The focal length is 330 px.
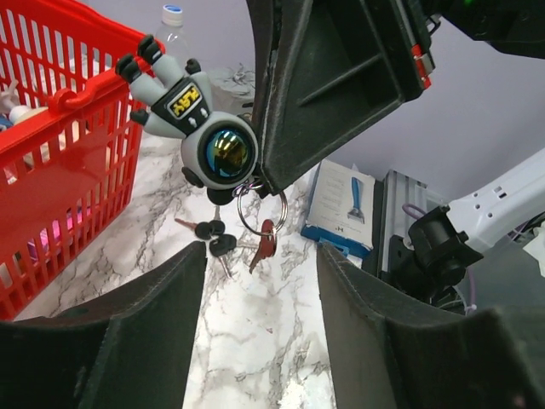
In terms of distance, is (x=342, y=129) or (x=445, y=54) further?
(x=445, y=54)

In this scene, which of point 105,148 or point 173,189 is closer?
point 105,148

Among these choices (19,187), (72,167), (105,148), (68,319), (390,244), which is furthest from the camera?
(390,244)

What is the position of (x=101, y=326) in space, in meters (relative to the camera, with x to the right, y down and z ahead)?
(-0.033, 0.022, 0.062)

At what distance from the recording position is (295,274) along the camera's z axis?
19.57 inches

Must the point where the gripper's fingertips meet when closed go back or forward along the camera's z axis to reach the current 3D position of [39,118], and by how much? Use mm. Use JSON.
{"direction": "forward", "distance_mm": 88}

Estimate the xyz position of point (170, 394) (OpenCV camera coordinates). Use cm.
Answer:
(-3.2, 5.7, 10.2)

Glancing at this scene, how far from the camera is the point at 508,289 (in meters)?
0.60

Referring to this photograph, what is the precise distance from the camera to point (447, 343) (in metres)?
0.04

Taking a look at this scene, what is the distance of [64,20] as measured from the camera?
1.190ft

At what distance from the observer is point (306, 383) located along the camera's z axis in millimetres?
395

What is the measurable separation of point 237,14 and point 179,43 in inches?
6.15

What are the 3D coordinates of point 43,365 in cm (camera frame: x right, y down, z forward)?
(-3.6, 2.4, 5.1)

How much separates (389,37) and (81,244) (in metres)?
0.41

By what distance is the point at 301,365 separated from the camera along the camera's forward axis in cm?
40.7

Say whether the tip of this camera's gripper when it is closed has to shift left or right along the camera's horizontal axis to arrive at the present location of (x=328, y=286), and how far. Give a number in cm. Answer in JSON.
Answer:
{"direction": "right", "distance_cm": 2.6}

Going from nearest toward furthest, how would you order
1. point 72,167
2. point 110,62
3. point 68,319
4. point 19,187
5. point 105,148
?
point 68,319 < point 19,187 < point 72,167 < point 105,148 < point 110,62

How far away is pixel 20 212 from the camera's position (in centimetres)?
27.3

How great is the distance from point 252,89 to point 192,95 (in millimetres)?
526

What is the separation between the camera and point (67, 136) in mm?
277

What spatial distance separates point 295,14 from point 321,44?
1.7cm

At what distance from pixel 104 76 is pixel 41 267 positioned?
208mm

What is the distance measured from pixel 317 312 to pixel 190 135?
401 millimetres

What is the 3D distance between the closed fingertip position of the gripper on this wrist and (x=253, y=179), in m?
0.04

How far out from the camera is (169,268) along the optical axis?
111 millimetres

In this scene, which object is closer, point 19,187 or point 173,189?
point 19,187

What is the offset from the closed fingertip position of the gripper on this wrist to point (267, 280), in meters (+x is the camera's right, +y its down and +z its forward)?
(-0.004, 0.084, 0.327)
